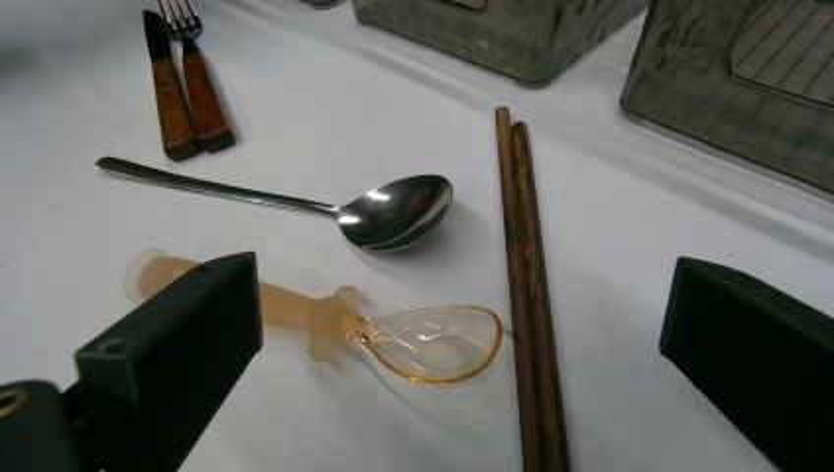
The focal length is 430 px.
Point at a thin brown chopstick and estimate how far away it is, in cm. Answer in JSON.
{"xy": [534, 341], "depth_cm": 13.2}
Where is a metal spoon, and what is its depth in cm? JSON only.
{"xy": [398, 211], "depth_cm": 15.4}
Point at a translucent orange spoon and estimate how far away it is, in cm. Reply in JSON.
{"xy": [435, 345], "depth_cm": 13.4}
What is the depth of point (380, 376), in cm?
13.2
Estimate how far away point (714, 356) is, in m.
0.079
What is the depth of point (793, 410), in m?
0.066
